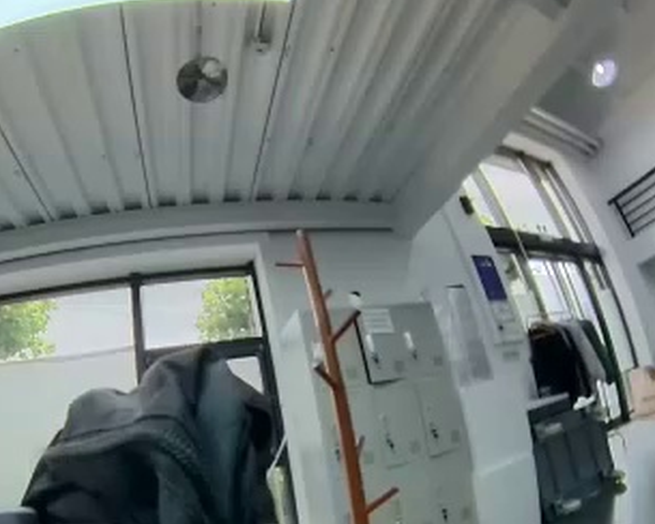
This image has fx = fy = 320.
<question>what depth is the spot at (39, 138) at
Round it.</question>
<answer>I'd say 137 centimetres.</answer>
